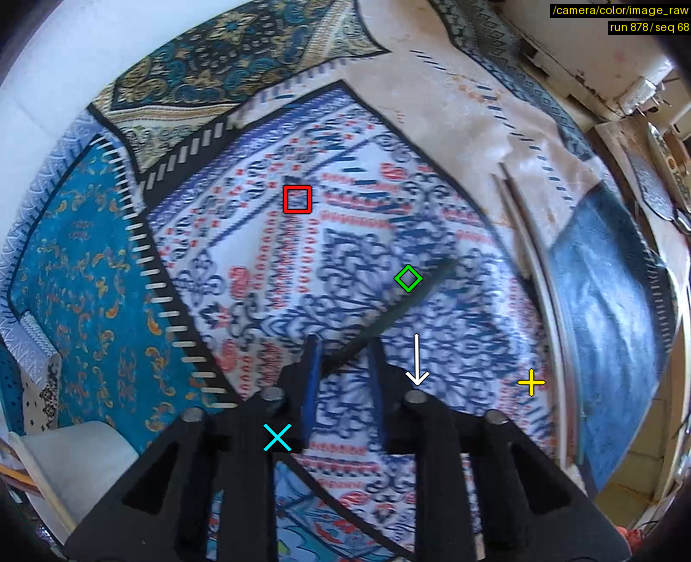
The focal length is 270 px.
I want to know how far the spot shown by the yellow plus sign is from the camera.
130 millimeters.
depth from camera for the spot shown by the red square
142 millimeters.
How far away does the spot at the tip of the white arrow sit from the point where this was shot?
128 millimeters.
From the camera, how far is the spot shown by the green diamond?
138 millimeters.
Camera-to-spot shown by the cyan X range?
64 millimeters.
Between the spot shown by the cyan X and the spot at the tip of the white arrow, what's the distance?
86 millimeters.
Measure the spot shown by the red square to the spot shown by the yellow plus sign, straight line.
184 millimeters.
